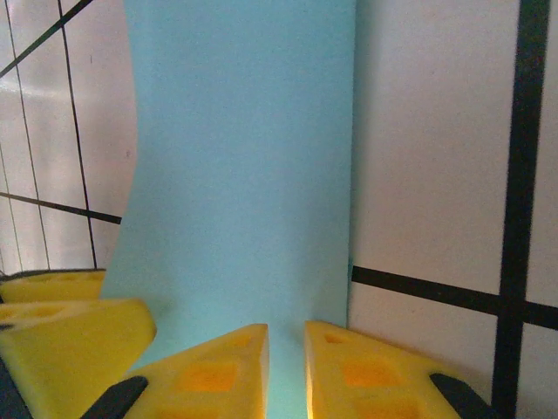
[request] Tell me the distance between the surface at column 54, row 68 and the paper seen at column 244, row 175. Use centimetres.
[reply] Around 16.6cm, point to point.
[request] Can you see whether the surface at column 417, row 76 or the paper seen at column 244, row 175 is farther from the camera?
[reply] The paper seen at column 244, row 175, it's more distant.
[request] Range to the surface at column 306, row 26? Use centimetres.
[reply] Close to 7.9cm.
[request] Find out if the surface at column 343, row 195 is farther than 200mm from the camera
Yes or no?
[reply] No
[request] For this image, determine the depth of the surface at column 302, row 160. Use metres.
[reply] Maybe 0.085m.
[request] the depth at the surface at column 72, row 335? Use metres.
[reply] About 0.098m from the camera.
